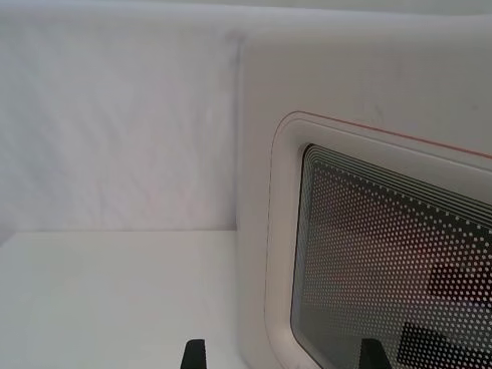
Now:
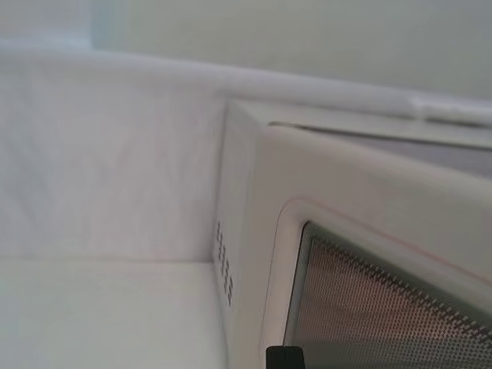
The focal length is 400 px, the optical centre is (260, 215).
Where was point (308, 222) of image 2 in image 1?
[309, 146]
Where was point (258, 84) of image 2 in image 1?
[275, 23]
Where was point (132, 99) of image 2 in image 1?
[136, 51]
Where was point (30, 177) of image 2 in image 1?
[40, 144]
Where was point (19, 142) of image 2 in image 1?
[25, 107]
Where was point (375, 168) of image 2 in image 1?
[384, 42]
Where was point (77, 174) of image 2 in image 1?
[87, 139]
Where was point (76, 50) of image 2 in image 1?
[73, 0]
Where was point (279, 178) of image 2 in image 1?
[273, 96]
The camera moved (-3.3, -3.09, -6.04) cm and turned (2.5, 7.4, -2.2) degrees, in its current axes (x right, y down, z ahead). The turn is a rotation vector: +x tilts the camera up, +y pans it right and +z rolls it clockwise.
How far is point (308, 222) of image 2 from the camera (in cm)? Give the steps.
In image 1: (309, 146)
Lens distortion: small
Corrected for the turn = (309, 146) rotated by (-2.5, -7.4, 2.2) degrees = (259, 165)
Shift in y = 165 − 222 = -57 px
Pixels from centre = 165 − 215 = -50 px
Depth = (focal length × move down − pixels from centre × move ahead) ÷ shift = (400 × (-3.09) − (-50) × (-6.04)) ÷ (-57) = (-1236 − 302) ÷ (-57) = -1538 ÷ (-57) = 27.0 cm
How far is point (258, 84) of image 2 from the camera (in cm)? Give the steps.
In image 1: (275, 23)
Lens distortion: small
Corrected for the turn = (275, 23) rotated by (-2.5, -7.4, 2.2) degrees = (230, 43)
Shift in y = 43 − 84 = -41 px
Pixels from centre = 43 − 215 = -172 px
Depth = (focal length × move down − pixels from centre × move ahead) ÷ shift = (400 × (-3.09) − (-172) × (-6.04)) ÷ (-41) = (-1236 − 1038.88) ÷ (-41) = -2274.88 ÷ (-41) = 55.5 cm
